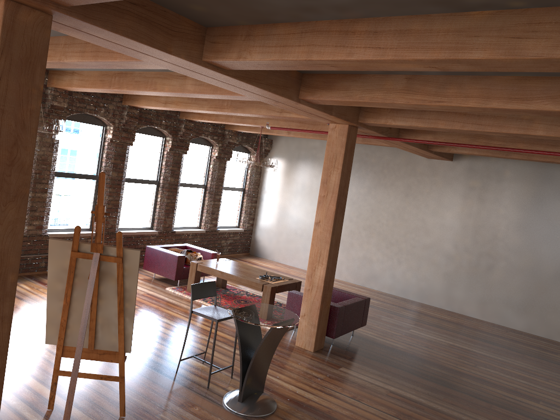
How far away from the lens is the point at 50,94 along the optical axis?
7791 mm

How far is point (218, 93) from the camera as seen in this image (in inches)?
226

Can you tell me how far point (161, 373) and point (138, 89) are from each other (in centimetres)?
365

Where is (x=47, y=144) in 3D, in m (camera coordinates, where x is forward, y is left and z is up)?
(8.03, 3.85, 0.71)

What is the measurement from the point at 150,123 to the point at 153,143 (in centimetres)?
57

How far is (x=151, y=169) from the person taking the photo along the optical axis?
10.2 metres

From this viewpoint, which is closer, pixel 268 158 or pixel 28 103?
pixel 28 103

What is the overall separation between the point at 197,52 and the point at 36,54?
4.08 feet

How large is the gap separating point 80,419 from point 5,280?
5.92 feet

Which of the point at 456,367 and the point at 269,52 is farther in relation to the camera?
the point at 456,367

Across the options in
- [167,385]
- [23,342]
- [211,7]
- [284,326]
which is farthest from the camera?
[23,342]

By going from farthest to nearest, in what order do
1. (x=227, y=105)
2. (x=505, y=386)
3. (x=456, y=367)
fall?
(x=227, y=105) → (x=456, y=367) → (x=505, y=386)

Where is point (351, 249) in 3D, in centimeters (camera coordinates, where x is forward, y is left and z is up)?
(1137, -168, -144)

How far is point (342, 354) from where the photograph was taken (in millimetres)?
6585

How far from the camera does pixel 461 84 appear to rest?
417 cm

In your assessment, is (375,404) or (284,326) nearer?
(284,326)

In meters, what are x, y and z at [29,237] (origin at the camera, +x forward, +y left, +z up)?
(8.00, 4.14, -0.83)

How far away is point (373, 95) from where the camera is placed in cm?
462

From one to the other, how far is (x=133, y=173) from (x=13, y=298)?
22.7ft

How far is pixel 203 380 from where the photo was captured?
5192mm

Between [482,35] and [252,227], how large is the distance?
10.6 metres

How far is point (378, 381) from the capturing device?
585cm

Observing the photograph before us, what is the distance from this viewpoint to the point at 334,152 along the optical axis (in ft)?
21.3
